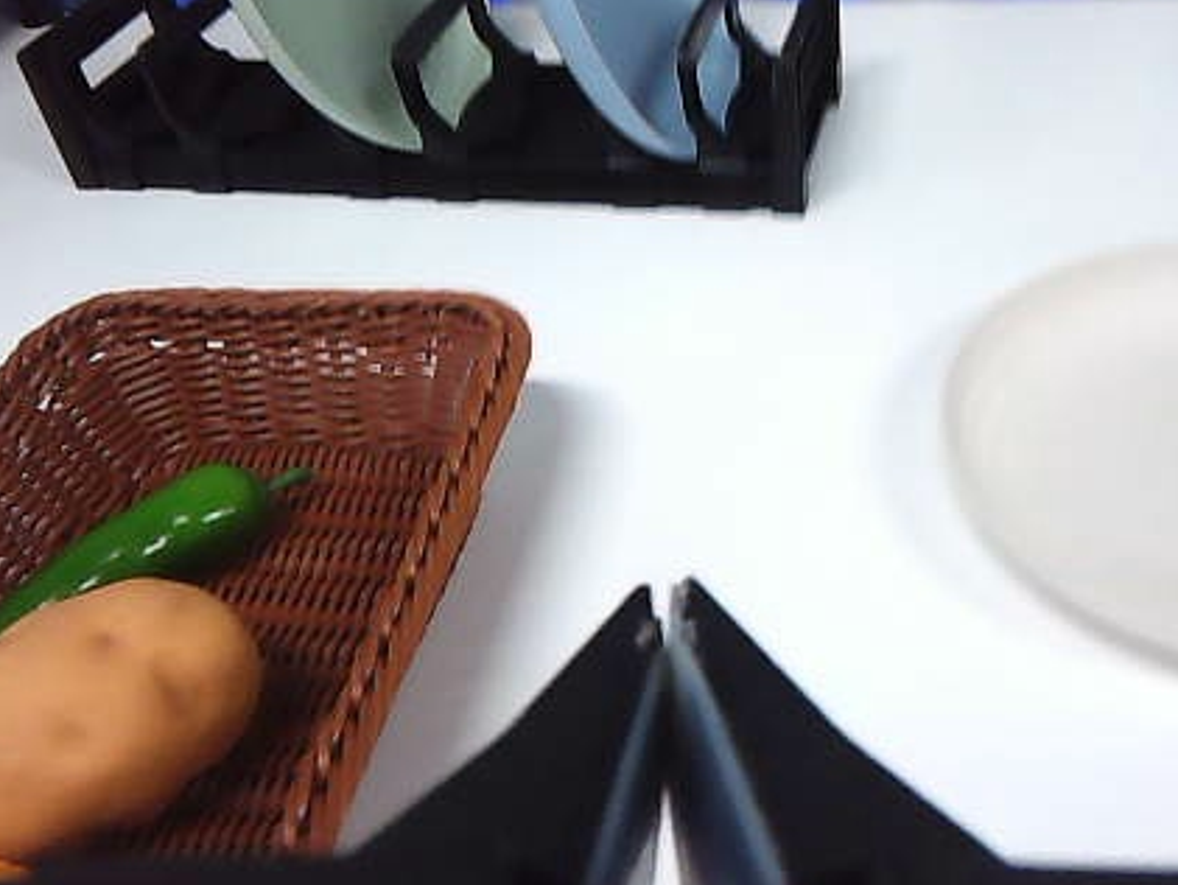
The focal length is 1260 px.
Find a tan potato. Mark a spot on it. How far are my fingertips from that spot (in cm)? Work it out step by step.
Where the fingertips would meet: pixel (678, 677), depth ~ 12.3 cm
Tan potato: pixel (71, 729), depth ~ 32.0 cm
Ahead = object depth - fingertip depth = 32.0 - 12.3 = 19.7 cm
Right of the fingertips ~ -15.2 cm
Down from the fingertips ~ 6.0 cm
Distance = sqrt(ahead**2 + right**2 + down**2) = sqrt(19.7**2 + (-15.2)**2 + 6.0**2) = 25.6 cm
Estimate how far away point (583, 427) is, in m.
0.50
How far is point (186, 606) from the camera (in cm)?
35.4
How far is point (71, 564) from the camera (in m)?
0.41
